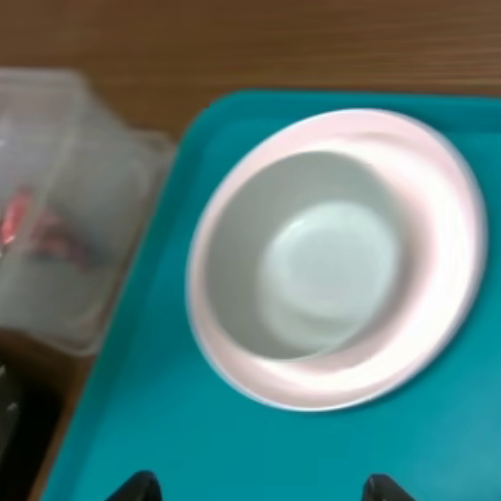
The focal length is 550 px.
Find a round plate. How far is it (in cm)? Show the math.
Location: (324, 382)
Edges: (337, 112), (337, 407)
Size in the image = 407 - 112 = 295 px
Physical size ≈ 18.3 cm
Depth = focal length * physical size / size in the image = 550 * 18.3 / 295 = 34.1 cm
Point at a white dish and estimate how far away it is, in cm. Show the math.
Location: (410, 226)
Edges: (336, 112), (336, 407)
Size in the image = 407 - 112 = 295 px
Physical size ≈ 18.4 cm
Depth = focal length * physical size / size in the image = 550 * 18.4 / 295 = 34.3 cm
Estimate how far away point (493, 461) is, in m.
0.267
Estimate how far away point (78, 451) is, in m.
0.403
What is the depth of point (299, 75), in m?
0.403
